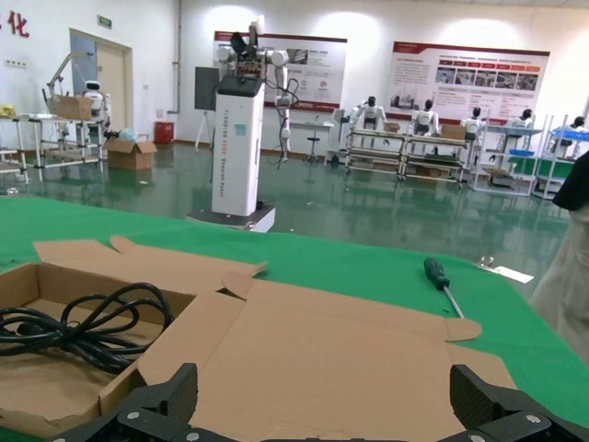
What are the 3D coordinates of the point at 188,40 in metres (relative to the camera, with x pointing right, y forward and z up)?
(-1.991, 6.577, 3.349)

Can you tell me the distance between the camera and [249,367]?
325 mm

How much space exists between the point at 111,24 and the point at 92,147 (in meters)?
2.06

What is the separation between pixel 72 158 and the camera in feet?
16.22

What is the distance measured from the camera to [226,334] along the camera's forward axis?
363mm

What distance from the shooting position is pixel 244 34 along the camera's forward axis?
260.9cm

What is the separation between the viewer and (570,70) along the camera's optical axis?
19.127 feet

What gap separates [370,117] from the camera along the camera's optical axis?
6233mm

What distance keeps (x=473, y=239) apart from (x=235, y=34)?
111.37 inches

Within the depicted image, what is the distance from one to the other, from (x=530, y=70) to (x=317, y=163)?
3.84m

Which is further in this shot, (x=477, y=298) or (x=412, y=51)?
(x=412, y=51)

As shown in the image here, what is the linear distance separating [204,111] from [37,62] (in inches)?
106.10

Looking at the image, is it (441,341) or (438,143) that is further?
(438,143)

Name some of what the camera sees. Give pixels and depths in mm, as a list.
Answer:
- lid (322,342): 373 mm

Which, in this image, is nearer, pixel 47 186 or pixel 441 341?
pixel 441 341

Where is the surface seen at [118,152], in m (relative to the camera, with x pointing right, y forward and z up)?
(-2.577, 5.182, 1.024)

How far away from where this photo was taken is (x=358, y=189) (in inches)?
200.76

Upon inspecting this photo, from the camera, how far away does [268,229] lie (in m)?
3.10
